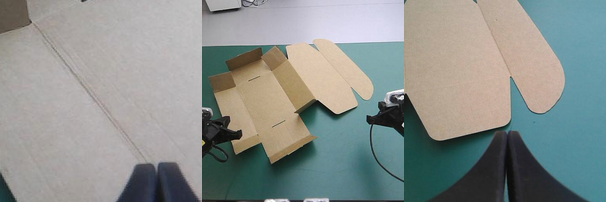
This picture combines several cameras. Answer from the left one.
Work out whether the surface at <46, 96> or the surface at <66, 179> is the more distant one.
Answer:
the surface at <46, 96>
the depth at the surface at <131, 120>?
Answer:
13.6 inches
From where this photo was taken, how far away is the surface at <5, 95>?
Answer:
14.4 inches
